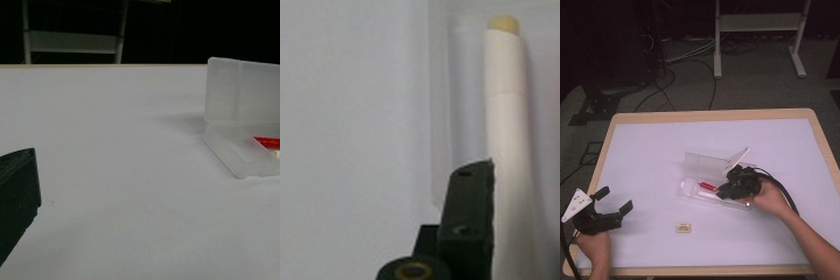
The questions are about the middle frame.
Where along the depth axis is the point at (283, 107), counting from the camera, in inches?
Roughly 6.5 inches.
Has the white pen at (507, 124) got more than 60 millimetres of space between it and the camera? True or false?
True.
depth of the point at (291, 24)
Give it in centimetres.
Roughly 17.8 centimetres.
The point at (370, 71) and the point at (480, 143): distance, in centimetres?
Roughly 4.7 centimetres.
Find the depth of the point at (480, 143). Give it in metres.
Roughly 0.143 metres.
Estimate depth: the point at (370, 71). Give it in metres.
Roughly 0.163 metres.
